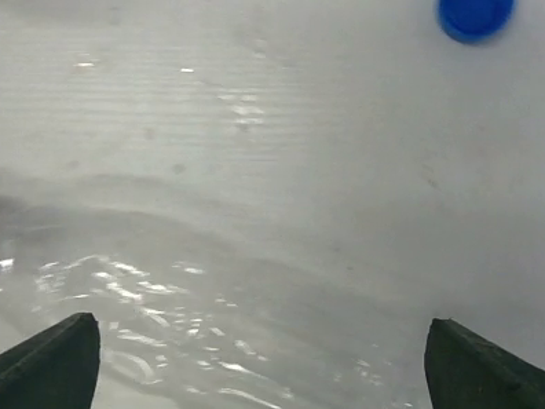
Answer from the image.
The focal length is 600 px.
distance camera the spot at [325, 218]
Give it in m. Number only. 0.265
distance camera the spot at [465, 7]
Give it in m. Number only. 0.250
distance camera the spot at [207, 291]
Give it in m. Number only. 0.271
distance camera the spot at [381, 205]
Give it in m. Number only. 0.263
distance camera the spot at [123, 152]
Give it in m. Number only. 0.269
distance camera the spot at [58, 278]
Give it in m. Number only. 0.275
